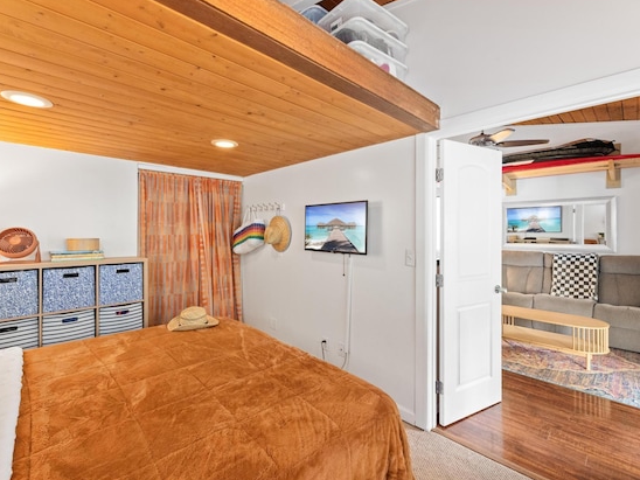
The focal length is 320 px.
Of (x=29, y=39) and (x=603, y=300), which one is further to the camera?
(x=603, y=300)

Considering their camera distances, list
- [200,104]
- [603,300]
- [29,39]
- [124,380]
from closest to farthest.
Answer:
[29,39], [124,380], [200,104], [603,300]

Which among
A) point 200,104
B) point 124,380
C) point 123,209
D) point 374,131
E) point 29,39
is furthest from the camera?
point 123,209

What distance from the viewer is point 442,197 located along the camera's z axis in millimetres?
2401

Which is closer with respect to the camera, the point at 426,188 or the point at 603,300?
the point at 426,188

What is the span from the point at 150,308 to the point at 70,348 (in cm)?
148

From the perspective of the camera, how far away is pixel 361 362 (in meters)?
2.77

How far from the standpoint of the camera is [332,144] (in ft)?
8.79

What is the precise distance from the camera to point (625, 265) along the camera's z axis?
4.24 m

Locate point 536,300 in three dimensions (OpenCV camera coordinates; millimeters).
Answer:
(2929, 827, 4573)

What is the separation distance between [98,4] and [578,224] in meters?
5.94

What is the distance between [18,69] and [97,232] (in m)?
1.97

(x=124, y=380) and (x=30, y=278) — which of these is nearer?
(x=124, y=380)

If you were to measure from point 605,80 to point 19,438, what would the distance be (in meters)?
2.93

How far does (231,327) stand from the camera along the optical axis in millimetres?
2355

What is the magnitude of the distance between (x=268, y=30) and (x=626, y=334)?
194 inches

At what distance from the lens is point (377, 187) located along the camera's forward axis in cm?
267

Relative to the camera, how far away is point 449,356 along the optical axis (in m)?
2.43

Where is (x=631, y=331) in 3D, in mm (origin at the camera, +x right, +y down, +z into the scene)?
(3511, 1033, 3866)

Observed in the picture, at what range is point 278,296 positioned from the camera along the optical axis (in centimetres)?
360

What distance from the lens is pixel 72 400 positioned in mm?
1301

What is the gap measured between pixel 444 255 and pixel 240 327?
1577mm

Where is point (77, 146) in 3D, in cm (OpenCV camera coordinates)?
(-210, -81, 270)
